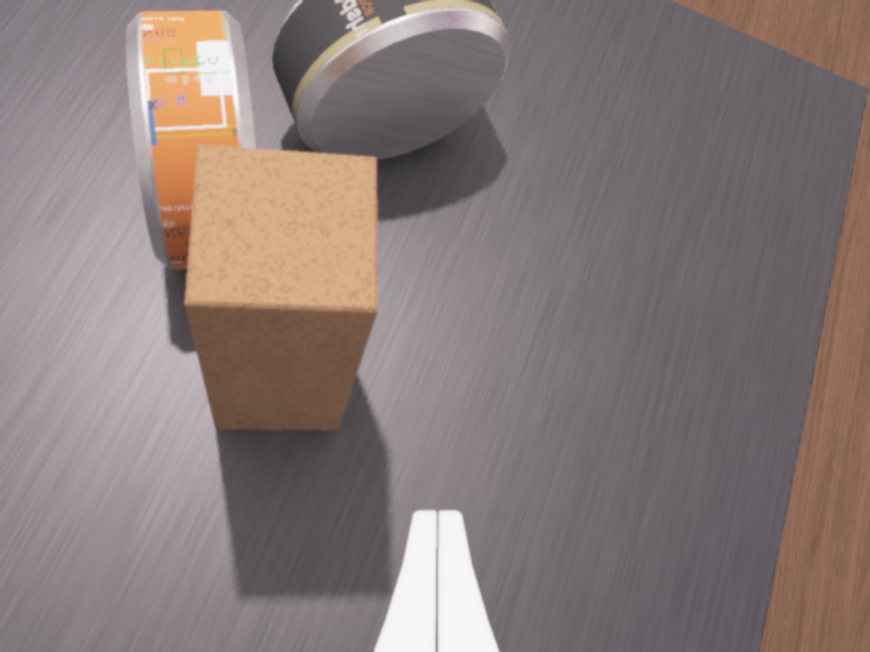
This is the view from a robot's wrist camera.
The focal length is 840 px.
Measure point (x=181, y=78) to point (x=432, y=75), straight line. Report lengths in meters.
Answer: 0.093 m
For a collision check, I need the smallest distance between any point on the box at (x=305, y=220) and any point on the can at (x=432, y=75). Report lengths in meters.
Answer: 0.060 m
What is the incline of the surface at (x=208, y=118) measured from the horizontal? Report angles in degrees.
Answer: 21 degrees
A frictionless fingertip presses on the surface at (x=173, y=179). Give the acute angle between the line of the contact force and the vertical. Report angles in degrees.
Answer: 47 degrees
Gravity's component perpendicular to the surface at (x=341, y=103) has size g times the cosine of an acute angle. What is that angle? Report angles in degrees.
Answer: 90 degrees
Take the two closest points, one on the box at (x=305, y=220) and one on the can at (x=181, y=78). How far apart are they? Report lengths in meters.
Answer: 0.007 m
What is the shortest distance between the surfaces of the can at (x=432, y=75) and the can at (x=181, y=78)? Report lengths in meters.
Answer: 0.011 m
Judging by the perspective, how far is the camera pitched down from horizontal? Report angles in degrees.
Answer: 67 degrees
